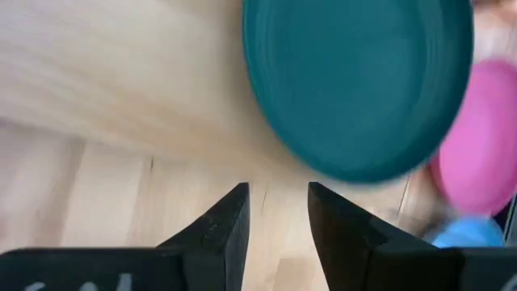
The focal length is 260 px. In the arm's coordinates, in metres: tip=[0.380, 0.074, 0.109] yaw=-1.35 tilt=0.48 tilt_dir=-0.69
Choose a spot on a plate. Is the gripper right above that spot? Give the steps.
Plate: pixel (355, 81)
Going straight down, the gripper lands at: (231, 167)
Offset right in the picture ≈ 0.096 m
Offset up in the picture ≈ 0.062 m
Picture right, in the arm's axes = (cos(yaw), sin(yaw)) = (cos(-1.35), sin(-1.35)) = (0.219, -0.976)
Picture up, in the arm's axes = (-sin(yaw), cos(yaw)) = (0.976, 0.219)
Move = offset right · picture right + offset up · picture up = 0.096 · (0.219, -0.976) + 0.062 · (0.976, 0.219) = (0.082, -0.080) m
New position = tip + move = (0.380, 0.074) + (0.082, -0.080) = (0.462, -0.006) m
Length of the move = √(0.082² + (-0.080)²) = 0.115 m
Lined up (within 0.02 m)? 0.115 ≥ 0.02, so no
